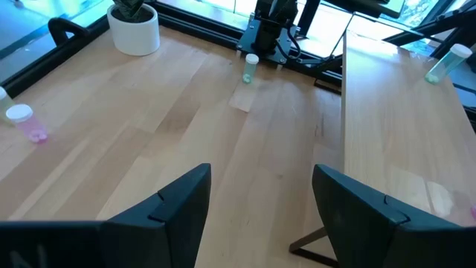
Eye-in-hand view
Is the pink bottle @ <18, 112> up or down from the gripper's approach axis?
Shift down.
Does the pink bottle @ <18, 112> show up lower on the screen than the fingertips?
No.
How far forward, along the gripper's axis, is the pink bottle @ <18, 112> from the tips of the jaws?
0.220 meters more.
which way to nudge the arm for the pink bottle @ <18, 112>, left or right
Easy: left.
